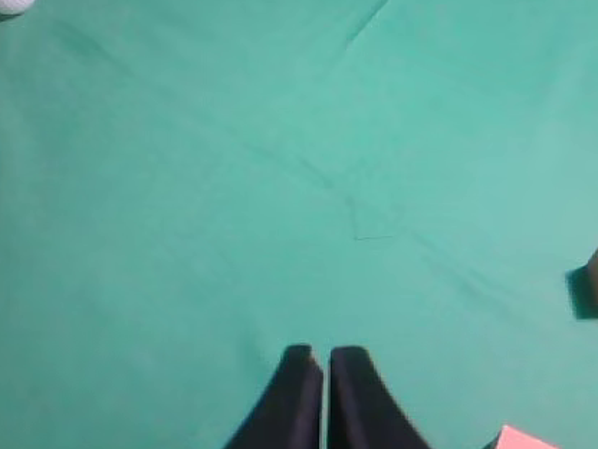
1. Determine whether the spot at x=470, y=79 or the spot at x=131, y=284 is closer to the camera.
The spot at x=131, y=284.
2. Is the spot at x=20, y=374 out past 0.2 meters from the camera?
yep
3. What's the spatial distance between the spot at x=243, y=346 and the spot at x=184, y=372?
Best guess: 0.037 meters.
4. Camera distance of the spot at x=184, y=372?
Somewhere near 0.425 meters.
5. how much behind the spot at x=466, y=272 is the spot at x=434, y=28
It's 0.117 meters deeper.
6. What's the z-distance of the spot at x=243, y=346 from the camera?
That's 0.432 meters.
